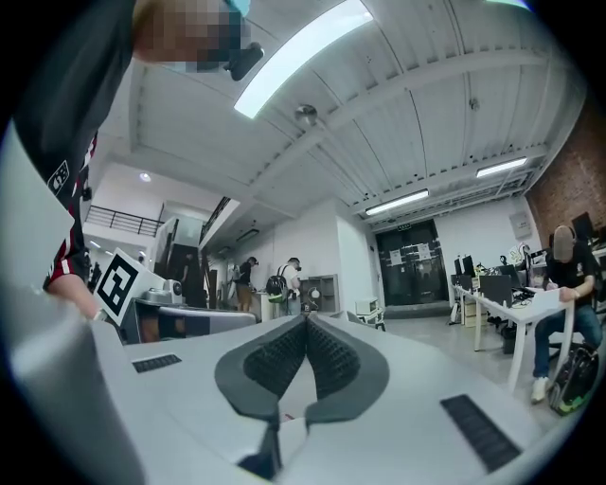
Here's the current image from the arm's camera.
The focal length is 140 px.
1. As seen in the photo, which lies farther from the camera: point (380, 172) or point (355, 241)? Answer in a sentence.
Point (355, 241) is the farther one.
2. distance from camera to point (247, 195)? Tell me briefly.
About 2.71m from the camera.
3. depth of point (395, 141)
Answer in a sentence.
That's 1.72m.
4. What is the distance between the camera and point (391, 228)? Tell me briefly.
Looks like 4.72m.
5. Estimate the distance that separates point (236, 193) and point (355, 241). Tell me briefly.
About 2.88m, straight-line.
